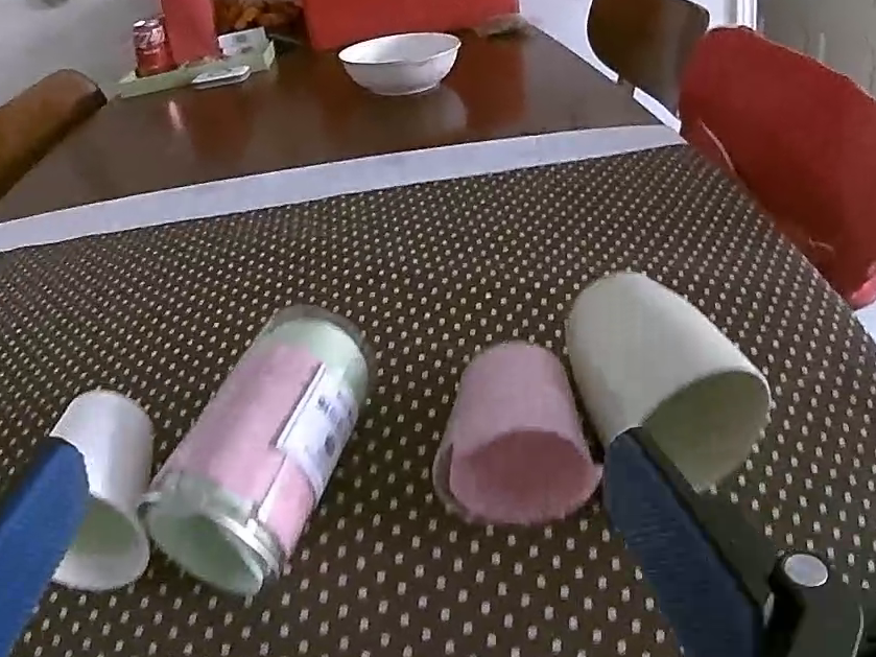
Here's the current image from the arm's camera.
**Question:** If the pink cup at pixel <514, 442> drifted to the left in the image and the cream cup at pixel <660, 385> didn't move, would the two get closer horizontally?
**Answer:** no

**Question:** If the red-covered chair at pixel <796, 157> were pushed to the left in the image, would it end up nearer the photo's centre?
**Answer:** yes

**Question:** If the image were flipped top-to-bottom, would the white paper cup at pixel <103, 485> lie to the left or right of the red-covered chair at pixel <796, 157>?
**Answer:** left

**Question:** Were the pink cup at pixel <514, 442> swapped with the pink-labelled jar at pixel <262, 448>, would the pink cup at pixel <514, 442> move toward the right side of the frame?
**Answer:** no

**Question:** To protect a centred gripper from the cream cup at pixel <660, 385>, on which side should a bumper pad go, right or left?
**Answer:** right

